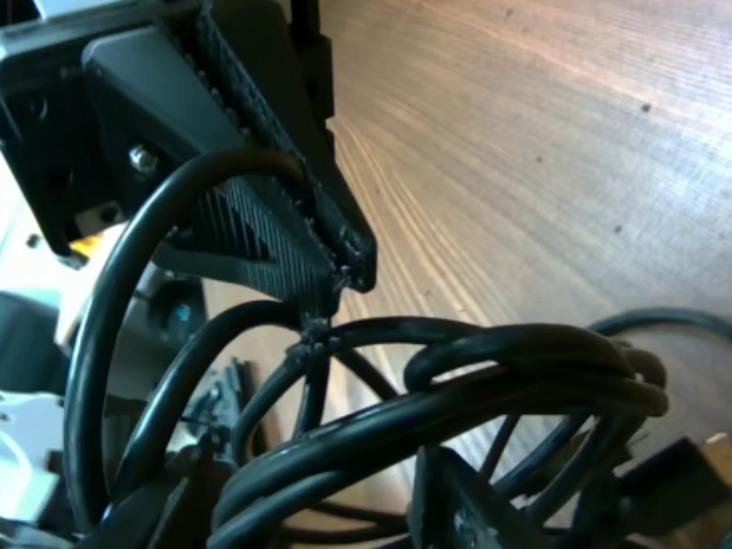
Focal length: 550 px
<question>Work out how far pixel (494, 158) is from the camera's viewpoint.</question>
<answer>369 millimetres</answer>
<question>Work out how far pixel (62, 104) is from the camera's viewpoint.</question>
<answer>125 millimetres</answer>
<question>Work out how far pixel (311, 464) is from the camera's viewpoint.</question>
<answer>91 millimetres</answer>
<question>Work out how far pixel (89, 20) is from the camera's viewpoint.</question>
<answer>125 millimetres</answer>
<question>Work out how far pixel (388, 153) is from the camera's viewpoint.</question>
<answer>473 millimetres</answer>
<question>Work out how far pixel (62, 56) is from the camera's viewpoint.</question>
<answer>118 millimetres</answer>
